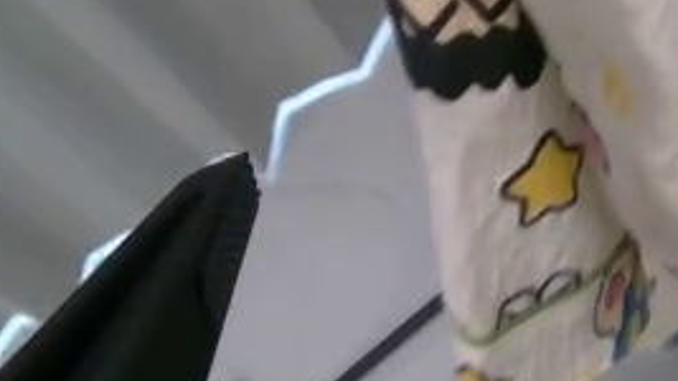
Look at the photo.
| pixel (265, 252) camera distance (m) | 1.335 |
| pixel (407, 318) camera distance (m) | 1.131 |
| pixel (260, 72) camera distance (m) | 1.422 |
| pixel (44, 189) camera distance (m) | 1.371 |
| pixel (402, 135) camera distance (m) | 1.329 |
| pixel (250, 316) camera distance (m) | 1.271 |
